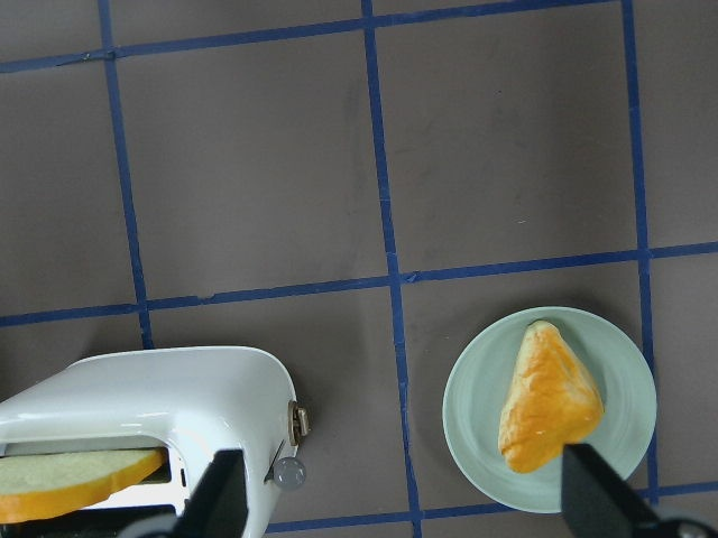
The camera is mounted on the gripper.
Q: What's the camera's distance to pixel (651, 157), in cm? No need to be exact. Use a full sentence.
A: In this image, the depth of pixel (651, 157) is roughly 49 cm.
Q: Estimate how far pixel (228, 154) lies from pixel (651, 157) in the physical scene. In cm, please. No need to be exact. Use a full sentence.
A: A string stretched from pixel (651, 157) to pixel (228, 154) would measure 40 cm.
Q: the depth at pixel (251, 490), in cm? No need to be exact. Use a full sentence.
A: In camera coordinates, pixel (251, 490) has a depth of 35 cm.
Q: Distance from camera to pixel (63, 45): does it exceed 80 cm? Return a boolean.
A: false
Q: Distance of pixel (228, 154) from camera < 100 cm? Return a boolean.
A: true
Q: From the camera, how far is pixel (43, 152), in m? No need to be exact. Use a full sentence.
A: From the lens, pixel (43, 152) is about 0.49 m away.
